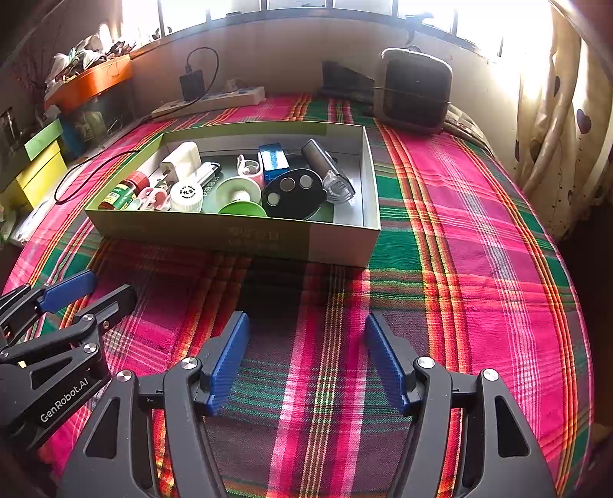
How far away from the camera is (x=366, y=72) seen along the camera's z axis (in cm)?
37.3

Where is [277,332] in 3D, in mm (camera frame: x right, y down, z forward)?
(-15, 40, 121)

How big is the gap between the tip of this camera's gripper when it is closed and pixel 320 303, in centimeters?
1.3

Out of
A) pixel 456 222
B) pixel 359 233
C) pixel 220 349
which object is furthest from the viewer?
pixel 456 222

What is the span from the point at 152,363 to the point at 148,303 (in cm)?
4.2

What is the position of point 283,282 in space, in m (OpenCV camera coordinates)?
(-0.013, 0.015, 0.140)

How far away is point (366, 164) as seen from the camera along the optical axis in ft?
0.579

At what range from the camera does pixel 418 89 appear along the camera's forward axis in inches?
9.59

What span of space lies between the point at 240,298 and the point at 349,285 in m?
0.065

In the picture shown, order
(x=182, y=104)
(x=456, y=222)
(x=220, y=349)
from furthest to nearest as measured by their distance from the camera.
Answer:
(x=182, y=104) > (x=456, y=222) > (x=220, y=349)

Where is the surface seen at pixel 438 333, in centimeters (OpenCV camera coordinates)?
(7.8, 4.5, 11.6)

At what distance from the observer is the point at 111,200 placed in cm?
14.8

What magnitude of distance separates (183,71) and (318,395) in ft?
2.211

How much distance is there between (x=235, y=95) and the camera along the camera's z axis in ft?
1.179

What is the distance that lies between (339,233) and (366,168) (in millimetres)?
87

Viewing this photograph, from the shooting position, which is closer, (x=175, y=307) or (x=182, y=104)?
(x=175, y=307)

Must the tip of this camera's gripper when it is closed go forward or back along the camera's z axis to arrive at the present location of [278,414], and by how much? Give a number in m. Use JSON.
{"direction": "back", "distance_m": 0.035}

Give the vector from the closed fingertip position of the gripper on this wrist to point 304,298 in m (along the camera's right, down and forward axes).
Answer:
(-0.002, -0.013, 0.004)

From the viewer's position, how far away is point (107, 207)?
0.148 metres

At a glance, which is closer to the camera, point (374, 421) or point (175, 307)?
point (374, 421)

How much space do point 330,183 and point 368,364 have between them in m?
0.120

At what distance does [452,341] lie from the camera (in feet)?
0.369

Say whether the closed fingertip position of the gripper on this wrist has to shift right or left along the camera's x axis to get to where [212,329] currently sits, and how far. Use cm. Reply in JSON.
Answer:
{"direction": "left", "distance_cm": 5.3}

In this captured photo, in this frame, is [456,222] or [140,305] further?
[456,222]

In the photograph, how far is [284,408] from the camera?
9.6 centimetres

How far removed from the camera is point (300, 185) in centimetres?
16.0

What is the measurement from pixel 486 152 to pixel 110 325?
53.1cm
